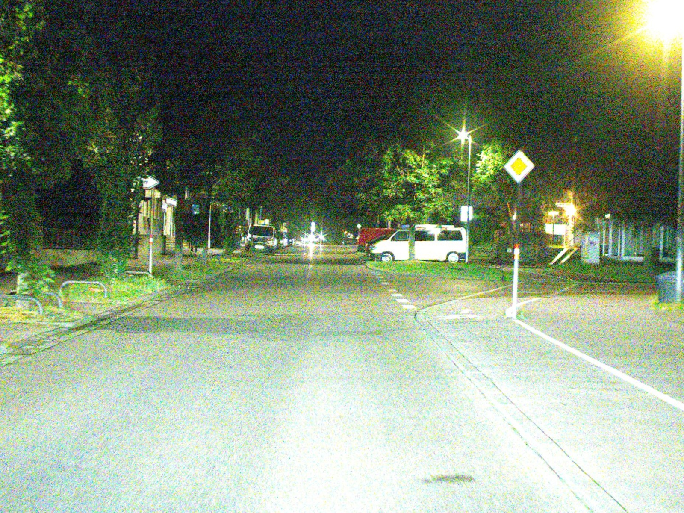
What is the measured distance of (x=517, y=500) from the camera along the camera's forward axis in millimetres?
8533

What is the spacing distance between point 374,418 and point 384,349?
732cm

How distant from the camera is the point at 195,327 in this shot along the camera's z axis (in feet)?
77.8

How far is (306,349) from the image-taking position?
19476mm

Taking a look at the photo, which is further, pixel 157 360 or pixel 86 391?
pixel 157 360

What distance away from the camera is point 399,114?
69.3 metres

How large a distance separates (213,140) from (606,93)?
13.8m

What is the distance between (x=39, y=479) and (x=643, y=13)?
48355 millimetres

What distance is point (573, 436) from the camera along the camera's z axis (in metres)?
10.9

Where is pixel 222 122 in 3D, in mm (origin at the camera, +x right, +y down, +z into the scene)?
(-3921, -4373, 47979)

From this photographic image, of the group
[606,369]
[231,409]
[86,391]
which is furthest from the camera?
[606,369]

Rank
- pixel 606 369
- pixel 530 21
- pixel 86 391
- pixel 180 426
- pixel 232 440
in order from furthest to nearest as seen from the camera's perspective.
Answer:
pixel 530 21
pixel 606 369
pixel 86 391
pixel 180 426
pixel 232 440

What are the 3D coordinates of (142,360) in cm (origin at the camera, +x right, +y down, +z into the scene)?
(-239, 123, 1755)

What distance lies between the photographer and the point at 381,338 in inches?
837

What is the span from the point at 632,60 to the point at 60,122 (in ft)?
99.6

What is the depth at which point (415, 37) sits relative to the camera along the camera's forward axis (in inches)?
2817

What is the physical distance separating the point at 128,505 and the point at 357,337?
1362cm

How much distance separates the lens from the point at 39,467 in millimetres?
9518

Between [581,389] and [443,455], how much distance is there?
4.42m

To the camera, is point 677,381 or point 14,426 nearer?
point 14,426

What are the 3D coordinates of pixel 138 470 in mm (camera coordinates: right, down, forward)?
(-1312, 1372, 9456)

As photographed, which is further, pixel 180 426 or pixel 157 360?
pixel 157 360

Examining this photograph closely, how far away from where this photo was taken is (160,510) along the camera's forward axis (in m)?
8.16
